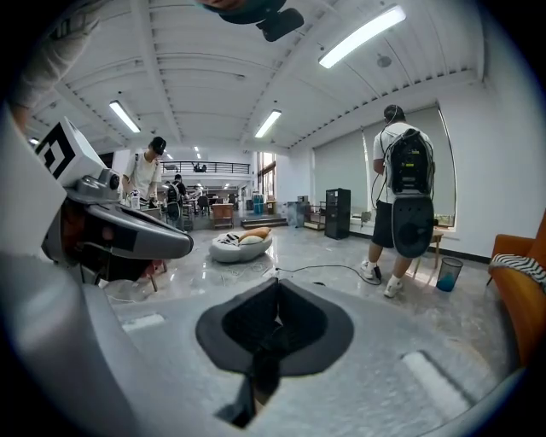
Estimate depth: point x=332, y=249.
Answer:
That's 1.99 meters.
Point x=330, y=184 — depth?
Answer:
About 3.49 meters from the camera.
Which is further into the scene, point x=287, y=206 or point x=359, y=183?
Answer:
Point x=287, y=206 is farther.
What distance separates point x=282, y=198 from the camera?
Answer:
I'd estimate 5.52 meters.
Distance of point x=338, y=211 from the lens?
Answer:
It's about 2.48 meters away.
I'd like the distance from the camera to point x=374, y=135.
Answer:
2.20 meters, roughly.
